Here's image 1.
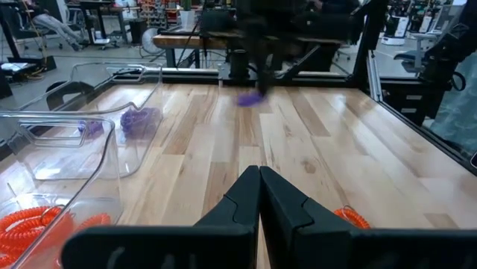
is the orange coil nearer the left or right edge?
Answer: Right
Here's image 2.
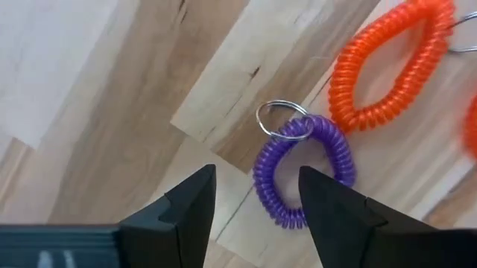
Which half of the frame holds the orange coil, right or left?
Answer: Right
